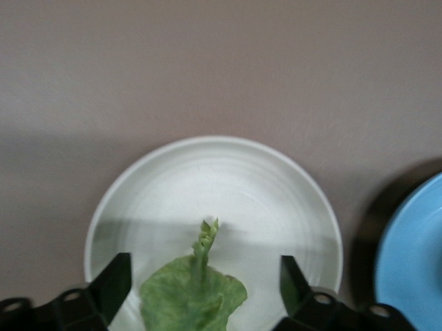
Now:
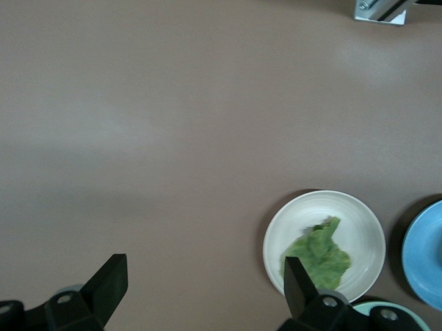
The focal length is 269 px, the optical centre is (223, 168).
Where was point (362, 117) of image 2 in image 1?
out of view
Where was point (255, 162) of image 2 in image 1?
[87, 82]
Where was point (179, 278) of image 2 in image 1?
out of view
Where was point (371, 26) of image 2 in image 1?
out of view
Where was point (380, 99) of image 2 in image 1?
out of view
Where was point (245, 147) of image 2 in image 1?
[64, 49]
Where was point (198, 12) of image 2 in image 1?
out of view
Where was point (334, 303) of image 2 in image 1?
on the gripper
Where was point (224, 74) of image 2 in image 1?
out of view
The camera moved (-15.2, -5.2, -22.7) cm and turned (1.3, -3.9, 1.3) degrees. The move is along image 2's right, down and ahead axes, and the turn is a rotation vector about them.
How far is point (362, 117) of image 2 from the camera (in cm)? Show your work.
Match in image 1: out of view, so can't triangulate
Depth by eye ≈ 44.4 cm
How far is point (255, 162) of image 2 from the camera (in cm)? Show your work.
Match in image 1: (87, 82)
Lens distortion: small
Corrected for the turn = (87, 82) rotated by (-1.3, 3.9, -1.3) degrees = (108, 94)
Disparity in x = 108 - 255 = -147 px
Pixels from centre = 108 - 223 = -115 px
Depth = (focal length * move right - pixels from centre * move ahead) / disparity = (269 * (-15.2) - (-115) * (-22.7)) / (-147) = (-4088.8 - 2610.5) / (-147) = -6699.3 / (-147) = 45.6 cm
